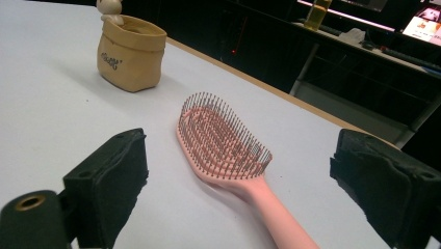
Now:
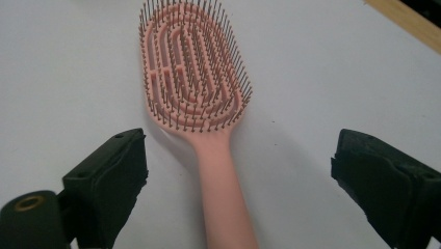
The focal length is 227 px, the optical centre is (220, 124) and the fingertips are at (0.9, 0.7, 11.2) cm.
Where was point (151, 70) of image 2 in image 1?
[190, 147]
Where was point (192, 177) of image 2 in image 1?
[245, 219]
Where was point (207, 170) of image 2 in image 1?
[262, 200]
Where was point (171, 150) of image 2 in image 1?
[221, 201]
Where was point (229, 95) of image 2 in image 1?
[251, 162]
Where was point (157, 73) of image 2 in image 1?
[196, 148]
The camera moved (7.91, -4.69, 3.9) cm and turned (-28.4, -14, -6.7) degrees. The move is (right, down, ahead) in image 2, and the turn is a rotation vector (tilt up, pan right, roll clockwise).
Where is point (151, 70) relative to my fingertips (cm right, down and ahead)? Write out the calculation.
In image 1: (190, 147)
Lens distortion: small
Without the rotation = (190, 147) rotated by (28.4, 14, 6.7) degrees = (251, 29)
Disparity in x = 251 - 151 = 100 px
Pixels from centre = 251 - 220 = 31 px
Depth = (focal length * move right - pixels from centre * move ahead) / disparity = (227 * 7.91 - 31 * 3.9) / 100 = (1795.57 - 120.9) / 100 = 1674.67 / 100 = 16.7 cm
Right of the camera = (x - centre x) * depth / focal length = (151 - 220) * 16.7 / 227 = -5.1 cm
Down from the camera = (y - centre y) * depth / focal length = (70 - 124) * 16.7 / 227 = -4.0 cm
Offset = (right, down, depth) - fingertips = (-5.1, -4.0, 16.7) - (0.9, 0.7, 11.2) = (-6.0, -4.7, 5.5) cm
Between the fingers? no
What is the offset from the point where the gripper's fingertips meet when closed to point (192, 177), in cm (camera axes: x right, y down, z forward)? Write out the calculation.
In image 1: (245, 219)
Lens distortion: small
Without the rotation = (245, 219) rotated by (28.4, 14, 6.7) degrees = (296, 108)
Disparity in x = 296 - 192 = 104 px
Pixels from centre = 296 - 220 = 76 px
Depth = (focal length * move right - pixels from centre * move ahead) / disparity = (227 * 7.91 - 76 * 3.9) / 104 = (1795.57 - 296.4) / 104 = 1499.17 / 104 = 14.4 cm
Right of the camera = (x - centre x) * depth / focal length = (192 - 220) * 14.4 / 227 = -1.8 cm
Down from the camera = (y - centre y) * depth / focal length = (177 - 124) * 14.4 / 227 = 3.4 cm
Offset = (right, down, depth) - fingertips = (-1.8, 3.4, 14.4) - (0.9, 0.7, 11.2) = (-2.7, 2.7, 3.2) cm
Between the fingers? no
